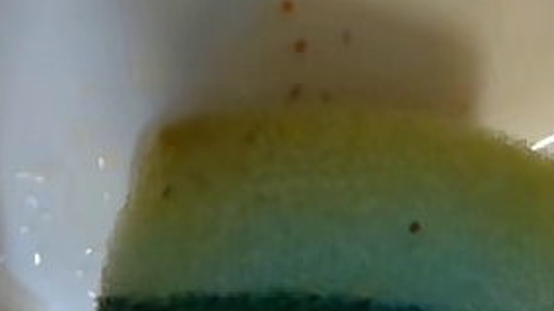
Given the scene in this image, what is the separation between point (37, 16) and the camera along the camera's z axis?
0.070 metres

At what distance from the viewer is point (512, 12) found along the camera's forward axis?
78mm

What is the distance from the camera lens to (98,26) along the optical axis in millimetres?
71

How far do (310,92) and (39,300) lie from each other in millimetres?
42

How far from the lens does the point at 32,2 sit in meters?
0.069

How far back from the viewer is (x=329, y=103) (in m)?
0.079

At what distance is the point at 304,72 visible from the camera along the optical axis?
0.077 meters

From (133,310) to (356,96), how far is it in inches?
1.44

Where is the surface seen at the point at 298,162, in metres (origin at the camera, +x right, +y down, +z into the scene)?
(0.003, 0.001, 0.073)

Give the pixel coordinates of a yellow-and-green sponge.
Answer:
[366, 292]

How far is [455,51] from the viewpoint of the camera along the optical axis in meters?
0.079

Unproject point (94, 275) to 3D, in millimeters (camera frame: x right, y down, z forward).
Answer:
(-22, 15, 80)

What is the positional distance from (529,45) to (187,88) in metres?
0.044

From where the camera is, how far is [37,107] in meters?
0.073

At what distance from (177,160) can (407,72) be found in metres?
0.030
